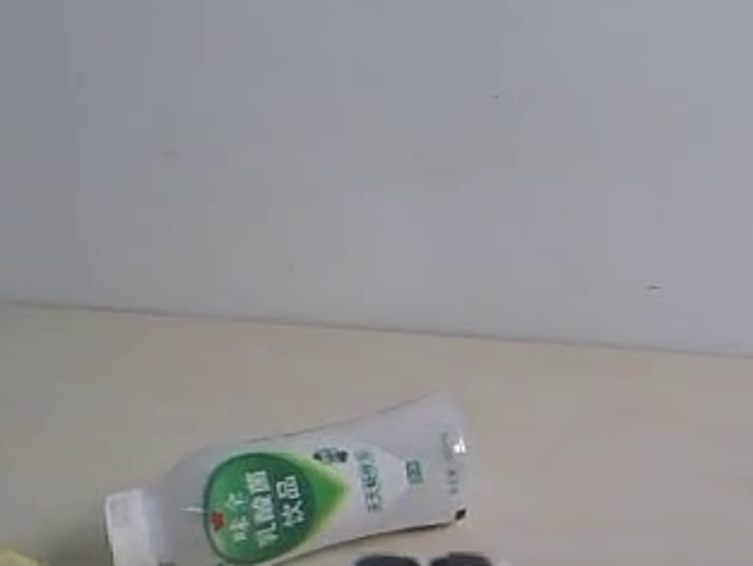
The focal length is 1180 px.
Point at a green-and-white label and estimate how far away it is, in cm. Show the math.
Position in the image: (268, 502)
Endpoints: (205, 509), (335, 509)
Apparent size = 335 - 205 = 130 px
Physical size ~ 6.0 cm
Distance from the camera = focal length * physical size / apparent size = 1180 * 6.0 / 130 = 54.5 cm
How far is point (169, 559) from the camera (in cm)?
56.0
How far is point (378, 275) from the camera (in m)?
0.801
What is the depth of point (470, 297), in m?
0.788
